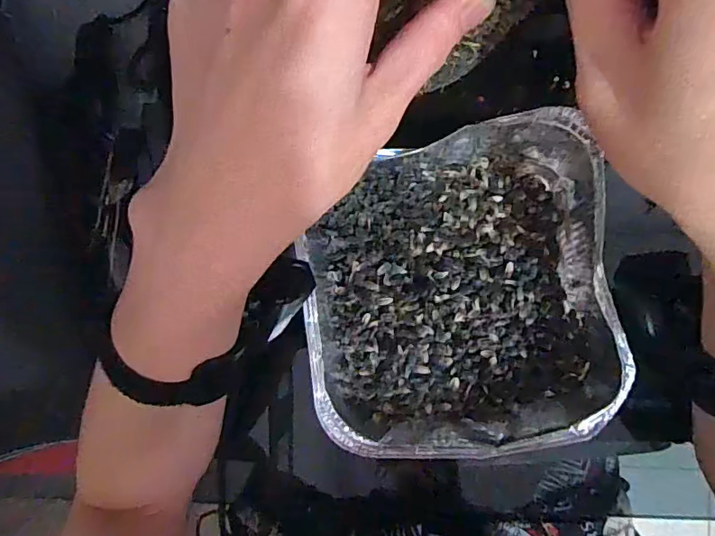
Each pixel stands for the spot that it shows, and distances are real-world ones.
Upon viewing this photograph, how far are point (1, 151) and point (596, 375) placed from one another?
0.468 metres

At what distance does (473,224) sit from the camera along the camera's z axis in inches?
13.71

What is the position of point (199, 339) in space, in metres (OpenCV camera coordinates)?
(-0.067, 0.031, 0.213)

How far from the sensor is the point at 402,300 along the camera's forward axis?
34.6 cm

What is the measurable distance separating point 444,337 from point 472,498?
0.255 m

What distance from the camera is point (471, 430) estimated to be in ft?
1.072

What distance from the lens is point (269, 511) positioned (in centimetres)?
56.4

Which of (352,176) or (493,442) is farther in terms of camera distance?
(493,442)

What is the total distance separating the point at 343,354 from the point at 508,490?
0.926ft

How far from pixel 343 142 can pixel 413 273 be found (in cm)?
18.4

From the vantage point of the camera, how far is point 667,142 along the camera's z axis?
0.156 metres

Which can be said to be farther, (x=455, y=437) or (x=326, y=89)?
(x=455, y=437)

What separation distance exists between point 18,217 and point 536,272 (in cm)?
40.7

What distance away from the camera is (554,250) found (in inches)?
13.54

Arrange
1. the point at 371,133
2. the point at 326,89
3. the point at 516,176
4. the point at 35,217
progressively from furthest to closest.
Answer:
the point at 35,217 > the point at 516,176 > the point at 371,133 > the point at 326,89

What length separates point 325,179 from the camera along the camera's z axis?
0.586 ft

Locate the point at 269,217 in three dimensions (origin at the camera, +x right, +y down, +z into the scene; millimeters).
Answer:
(-31, -18, 176)

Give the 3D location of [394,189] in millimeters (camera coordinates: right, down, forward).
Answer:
(26, -55, 357)

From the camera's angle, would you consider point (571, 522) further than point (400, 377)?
Yes

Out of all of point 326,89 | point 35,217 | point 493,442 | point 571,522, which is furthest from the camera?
point 571,522

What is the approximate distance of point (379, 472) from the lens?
1.726 ft

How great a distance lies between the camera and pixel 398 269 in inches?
13.75

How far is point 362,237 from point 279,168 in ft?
0.603
